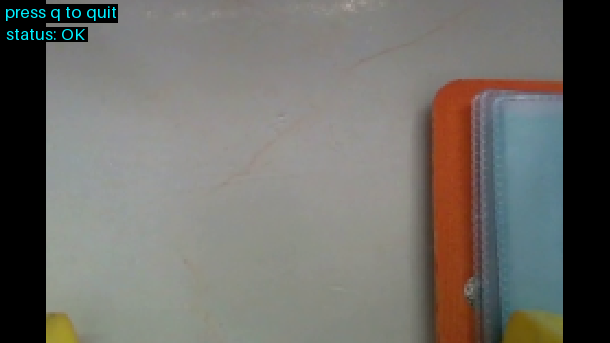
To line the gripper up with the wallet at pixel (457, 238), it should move 4.0 cm right and 1.1 cm up.
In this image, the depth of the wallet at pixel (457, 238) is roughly 10.6 cm.
